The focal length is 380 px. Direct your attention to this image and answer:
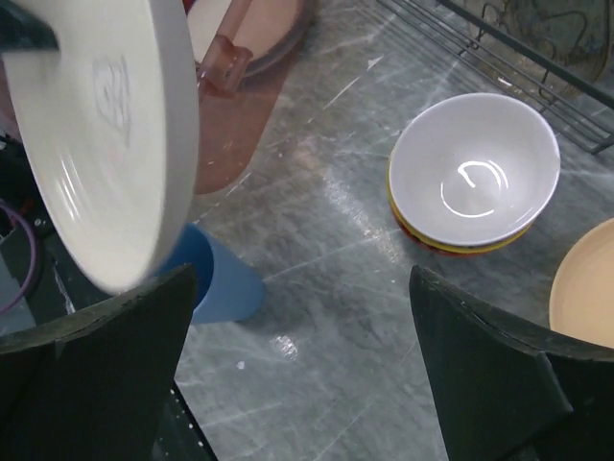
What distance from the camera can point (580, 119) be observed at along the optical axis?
14.74 inches

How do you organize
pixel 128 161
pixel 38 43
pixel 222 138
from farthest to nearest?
1. pixel 222 138
2. pixel 38 43
3. pixel 128 161

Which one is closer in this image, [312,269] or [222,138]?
[312,269]

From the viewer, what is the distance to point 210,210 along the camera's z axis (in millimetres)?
464

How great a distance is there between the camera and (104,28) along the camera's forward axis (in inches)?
7.30

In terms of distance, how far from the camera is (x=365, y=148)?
432 millimetres

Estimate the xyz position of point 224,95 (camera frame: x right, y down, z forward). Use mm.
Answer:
(-77, -115, 326)

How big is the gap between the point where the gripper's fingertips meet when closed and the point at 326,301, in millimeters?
251

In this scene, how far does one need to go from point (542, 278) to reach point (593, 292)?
0.039 m

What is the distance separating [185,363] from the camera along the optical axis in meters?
0.415

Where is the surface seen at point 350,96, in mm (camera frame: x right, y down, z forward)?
(44, -160, 458)

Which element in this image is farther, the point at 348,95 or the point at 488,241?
the point at 348,95

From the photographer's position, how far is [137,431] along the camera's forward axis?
102 mm

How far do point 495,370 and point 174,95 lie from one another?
12.1 centimetres

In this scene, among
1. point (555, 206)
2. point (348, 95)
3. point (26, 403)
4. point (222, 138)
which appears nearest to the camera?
point (26, 403)

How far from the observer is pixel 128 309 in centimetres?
9.7

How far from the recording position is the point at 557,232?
0.352 m

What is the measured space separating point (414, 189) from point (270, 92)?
0.888ft

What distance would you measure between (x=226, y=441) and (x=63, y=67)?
13.91 inches

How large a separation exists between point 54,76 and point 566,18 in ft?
1.322

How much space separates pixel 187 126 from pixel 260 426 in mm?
337

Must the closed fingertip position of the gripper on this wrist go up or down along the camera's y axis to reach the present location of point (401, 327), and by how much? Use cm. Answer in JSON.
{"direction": "down", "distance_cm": 7.8}

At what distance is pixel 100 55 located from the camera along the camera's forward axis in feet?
0.638

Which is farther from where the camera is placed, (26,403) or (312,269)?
(312,269)

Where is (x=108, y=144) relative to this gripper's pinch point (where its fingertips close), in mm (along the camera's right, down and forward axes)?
(-110, -66, 61)

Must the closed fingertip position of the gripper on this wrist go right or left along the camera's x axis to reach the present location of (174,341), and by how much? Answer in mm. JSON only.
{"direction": "left", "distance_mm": 42}

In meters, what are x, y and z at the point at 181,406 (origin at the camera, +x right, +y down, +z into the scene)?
(-0.142, 0.191, 0.402)
